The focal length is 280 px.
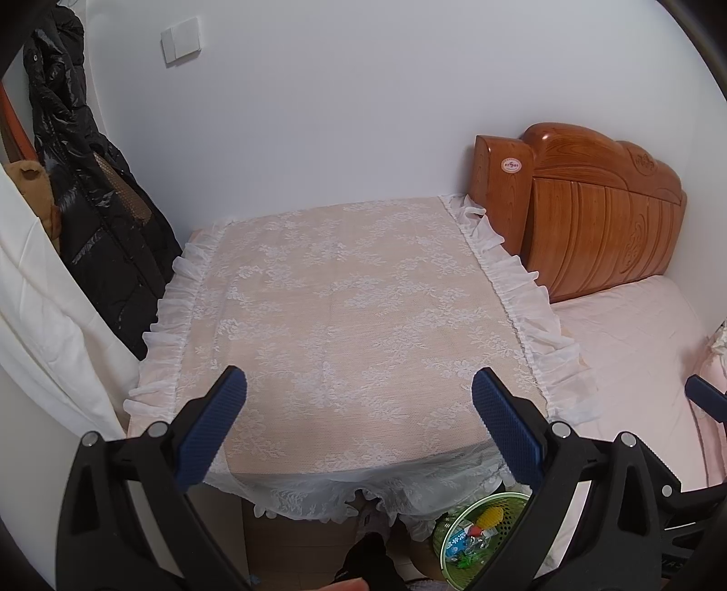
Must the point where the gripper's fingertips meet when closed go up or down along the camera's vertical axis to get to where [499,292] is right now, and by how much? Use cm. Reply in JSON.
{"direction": "up", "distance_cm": 4.3}

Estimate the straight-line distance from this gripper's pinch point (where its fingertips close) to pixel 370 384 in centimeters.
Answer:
23.9

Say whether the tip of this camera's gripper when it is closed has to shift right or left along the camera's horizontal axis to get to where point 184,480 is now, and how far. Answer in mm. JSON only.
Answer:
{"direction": "left", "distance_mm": 49}

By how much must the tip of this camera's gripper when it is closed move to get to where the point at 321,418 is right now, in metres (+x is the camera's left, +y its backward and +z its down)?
(0.047, -0.195, 0.118)

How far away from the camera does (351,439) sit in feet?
0.999

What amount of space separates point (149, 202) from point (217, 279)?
0.721ft

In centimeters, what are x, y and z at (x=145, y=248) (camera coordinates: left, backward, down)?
(39.0, -39.9, -8.8)

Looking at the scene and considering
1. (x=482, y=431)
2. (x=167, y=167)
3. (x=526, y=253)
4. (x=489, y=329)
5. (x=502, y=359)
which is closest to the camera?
(x=482, y=431)

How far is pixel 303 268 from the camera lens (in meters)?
0.521

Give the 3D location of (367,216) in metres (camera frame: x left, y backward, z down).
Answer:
(-0.021, -0.631, -0.185)

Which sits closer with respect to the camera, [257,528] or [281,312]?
[281,312]

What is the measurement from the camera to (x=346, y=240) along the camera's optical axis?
0.574m

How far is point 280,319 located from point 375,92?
508 millimetres

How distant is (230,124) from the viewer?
1.631 feet

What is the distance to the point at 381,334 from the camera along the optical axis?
41.1 centimetres

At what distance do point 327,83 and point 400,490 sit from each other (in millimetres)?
964

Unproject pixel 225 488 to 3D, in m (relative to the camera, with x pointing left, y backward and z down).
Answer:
(0.196, -0.305, 0.281)

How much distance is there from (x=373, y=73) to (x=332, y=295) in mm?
480

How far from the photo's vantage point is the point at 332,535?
759 mm

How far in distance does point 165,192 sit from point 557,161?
1019 mm

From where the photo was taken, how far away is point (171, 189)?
572 millimetres

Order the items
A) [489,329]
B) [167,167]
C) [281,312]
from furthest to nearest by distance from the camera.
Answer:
[167,167], [281,312], [489,329]

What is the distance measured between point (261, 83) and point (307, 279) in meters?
0.445

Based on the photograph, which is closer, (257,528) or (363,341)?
(363,341)

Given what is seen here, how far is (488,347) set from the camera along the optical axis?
0.376m

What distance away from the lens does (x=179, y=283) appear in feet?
1.674

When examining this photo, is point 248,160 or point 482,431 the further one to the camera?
point 248,160
